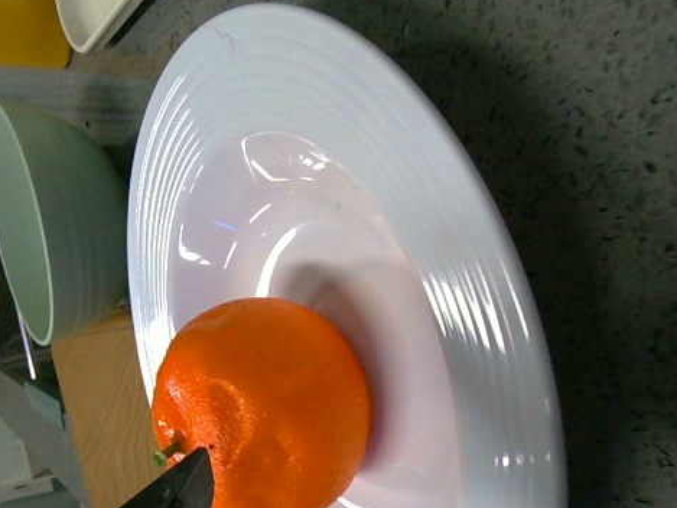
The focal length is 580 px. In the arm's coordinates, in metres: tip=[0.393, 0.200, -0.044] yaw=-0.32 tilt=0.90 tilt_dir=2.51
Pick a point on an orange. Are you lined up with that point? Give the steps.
Orange: at (261, 384)
Going straight down, the gripper lands at: (506, 432)
Offset right in the picture: about -0.073 m
Offset up in the picture: about -0.009 m, ignoring height (the point only appears above the landing spot because of the viewpoint)
Picture right, in the arm's axes = (cos(yaw), sin(yaw)) = (cos(-0.32), sin(-0.32)) = (0.949, -0.315)
Picture up, in the arm's axes = (-sin(yaw), cos(yaw)) = (0.315, 0.949)
Move = offset right * picture right + offset up * picture up = -0.073 * (0.949, -0.315) + (-0.009) * (0.315, 0.949) = (-0.072, 0.014) m
New position = tip + move = (0.393, 0.200) + (-0.072, 0.014) = (0.321, 0.214) m
Length of the move = sqrt((-0.072)^2 + 0.014^2) = 0.073 m
Lined up (within 0.02 m)? 0.073 >= 0.02, so no
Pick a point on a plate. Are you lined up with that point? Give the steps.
Plate: at (299, 175)
Going straight down, the gripper lands at: (506, 432)
Offset right in the picture: about -0.100 m
Offset up in the picture: about 0.046 m
Picture right, in the arm's axes = (cos(yaw), sin(yaw)) = (cos(-0.32), sin(-0.32)) = (0.949, -0.315)
Picture up, in the arm's axes = (-sin(yaw), cos(yaw)) = (0.315, 0.949)
Move = offset right * picture right + offset up * picture up = -0.100 * (0.949, -0.315) + 0.046 * (0.315, 0.949) = (-0.080, 0.075) m
New position = tip + move = (0.393, 0.200) + (-0.080, 0.075) = (0.313, 0.275) m
Length of the move = sqrt((-0.080)^2 + 0.075^2) = 0.110 m
Lined up (within 0.02 m)? 0.110 >= 0.02, so no
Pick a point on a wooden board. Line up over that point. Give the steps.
Wooden board: at (107, 407)
Going straight down, the gripper lands at: (506, 432)
Offset right in the picture: about -0.367 m
Offset up in the picture: about -0.125 m, ignoring height (the point only appears above the landing spot because of the viewpoint)
Picture right, in the arm's axes = (cos(yaw), sin(yaw)) = (cos(-0.32), sin(-0.32)) = (0.949, -0.315)
Picture up, in the arm's axes = (-sin(yaw), cos(yaw)) = (0.315, 0.949)
Move = offset right * picture right + offset up * picture up = -0.367 * (0.949, -0.315) + (-0.125) * (0.315, 0.949) = (-0.388, -0.003) m
New position = tip + move = (0.393, 0.200) + (-0.388, -0.003) = (0.005, 0.197) m
Length of the move = sqrt((-0.388)^2 + (-0.003)^2) = 0.388 m
Lined up before the move (within 0.02 m)? 0.388 >= 0.02, so no
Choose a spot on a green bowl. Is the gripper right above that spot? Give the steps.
Green bowl: at (57, 189)
Going straight down, the gripper lands at: (506, 432)
Offset right in the picture: about -0.256 m
Offset up in the picture: about 0.036 m
Picture right, in the arm's axes = (cos(yaw), sin(yaw)) = (cos(-0.32), sin(-0.32)) = (0.949, -0.315)
Picture up, in the arm's axes = (-sin(yaw), cos(yaw)) = (0.315, 0.949)
Move = offset right * picture right + offset up * picture up = -0.256 * (0.949, -0.315) + 0.036 * (0.315, 0.949) = (-0.232, 0.115) m
New position = tip + move = (0.393, 0.200) + (-0.232, 0.115) = (0.161, 0.315) m
Length of the move = sqrt((-0.232)^2 + 0.115^2) = 0.259 m
Lined up (within 0.02 m)? 0.259 >= 0.02, so no
